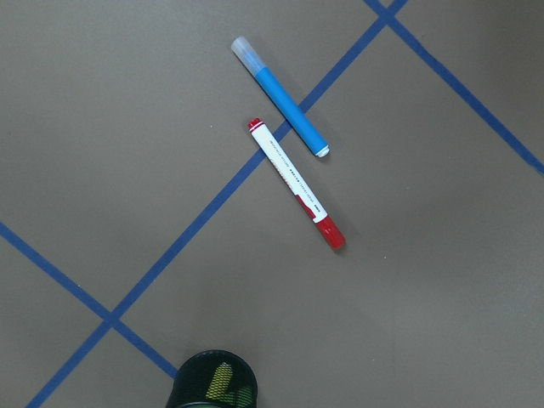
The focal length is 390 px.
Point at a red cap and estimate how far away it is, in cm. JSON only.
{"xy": [325, 225], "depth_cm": 36.8}
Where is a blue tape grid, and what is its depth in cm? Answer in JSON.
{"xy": [386, 14], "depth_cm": 37.1}
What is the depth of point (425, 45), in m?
0.374
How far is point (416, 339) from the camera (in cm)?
39.0
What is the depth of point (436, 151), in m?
0.380
